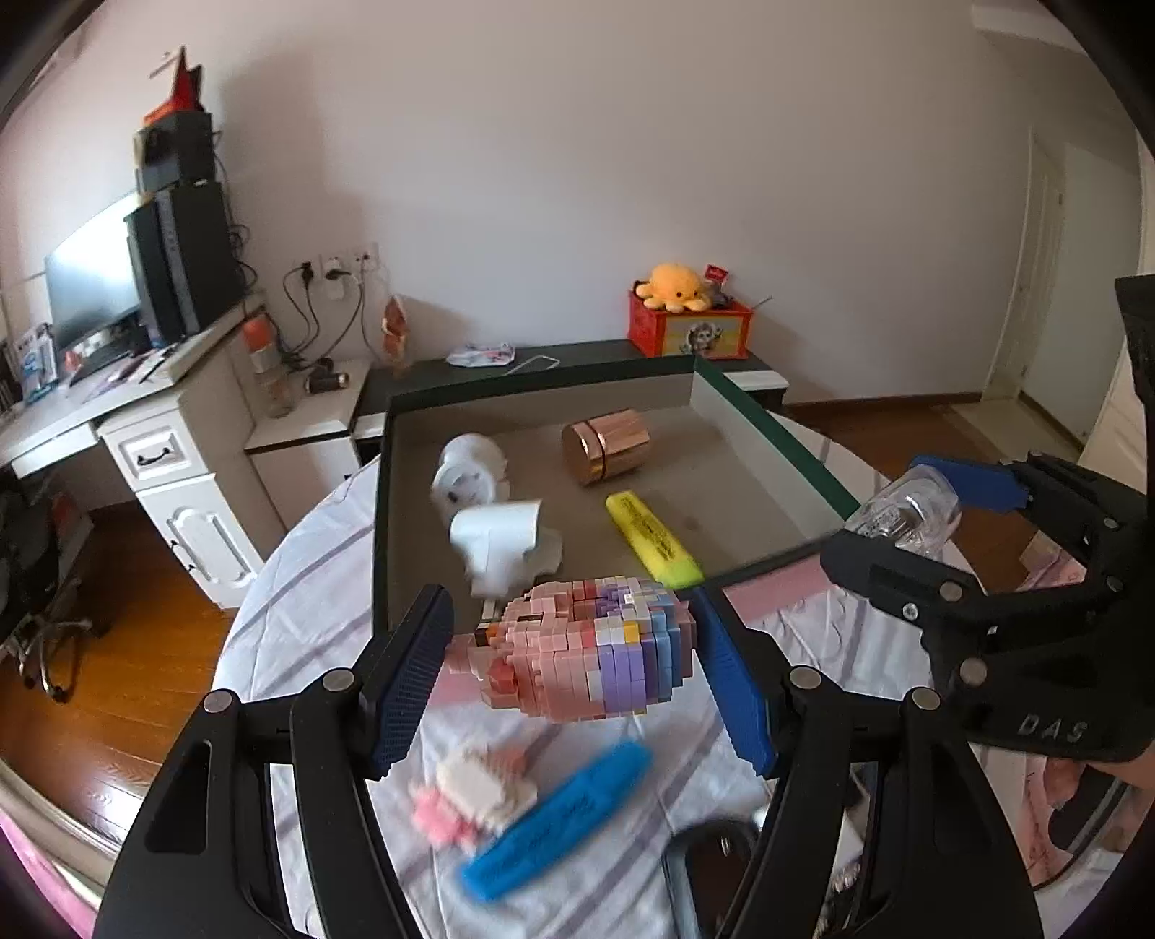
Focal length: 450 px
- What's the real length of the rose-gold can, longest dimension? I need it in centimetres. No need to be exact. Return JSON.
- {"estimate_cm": 6}
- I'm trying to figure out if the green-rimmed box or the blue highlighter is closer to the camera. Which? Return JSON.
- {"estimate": "blue highlighter"}
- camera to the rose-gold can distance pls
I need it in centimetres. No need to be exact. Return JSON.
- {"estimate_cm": 30}
